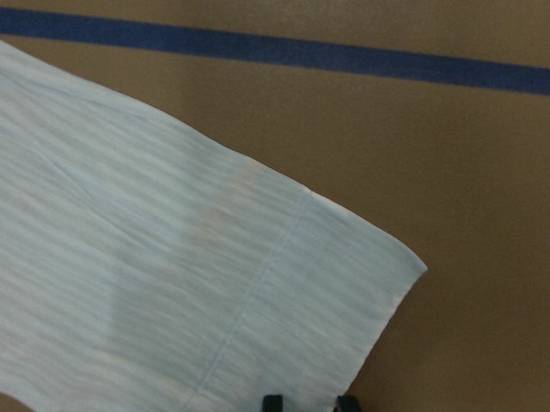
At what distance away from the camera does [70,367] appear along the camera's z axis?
0.150 meters

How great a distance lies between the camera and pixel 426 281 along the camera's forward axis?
5.92 inches

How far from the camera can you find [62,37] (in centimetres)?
14.7

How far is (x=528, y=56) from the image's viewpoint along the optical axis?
0.484 ft

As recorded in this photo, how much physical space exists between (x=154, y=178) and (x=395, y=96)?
9.5 centimetres

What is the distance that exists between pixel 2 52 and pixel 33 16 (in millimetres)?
18

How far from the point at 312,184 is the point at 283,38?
0.182 feet

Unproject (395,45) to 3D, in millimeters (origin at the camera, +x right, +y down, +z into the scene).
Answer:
(44, -59, 147)

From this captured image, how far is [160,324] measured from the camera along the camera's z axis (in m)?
0.150

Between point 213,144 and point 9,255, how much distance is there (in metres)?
0.087

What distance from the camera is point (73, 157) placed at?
0.482 feet

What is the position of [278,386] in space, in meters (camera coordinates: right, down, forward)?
(0.001, 0.069, 0.150)

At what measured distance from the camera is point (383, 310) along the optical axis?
15.0cm

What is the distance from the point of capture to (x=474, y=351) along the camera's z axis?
0.496ft

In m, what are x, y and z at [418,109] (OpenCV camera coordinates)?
(0.053, -0.036, 0.148)

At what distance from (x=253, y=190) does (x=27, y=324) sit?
98 mm

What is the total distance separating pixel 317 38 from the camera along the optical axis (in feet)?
0.482

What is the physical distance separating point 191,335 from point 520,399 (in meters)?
0.129
